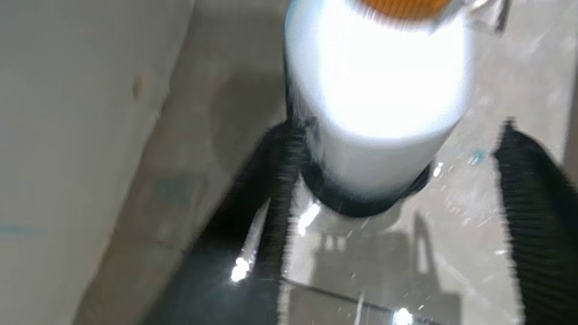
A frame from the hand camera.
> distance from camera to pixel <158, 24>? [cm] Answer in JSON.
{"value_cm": 34.5}
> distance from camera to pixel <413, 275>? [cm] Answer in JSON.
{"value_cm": 34.3}
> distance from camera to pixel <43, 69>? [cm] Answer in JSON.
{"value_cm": 25.2}
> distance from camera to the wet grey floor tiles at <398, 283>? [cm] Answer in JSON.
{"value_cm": 34.2}
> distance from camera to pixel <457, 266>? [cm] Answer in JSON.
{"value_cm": 34.3}
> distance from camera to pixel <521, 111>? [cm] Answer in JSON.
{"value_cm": 36.6}
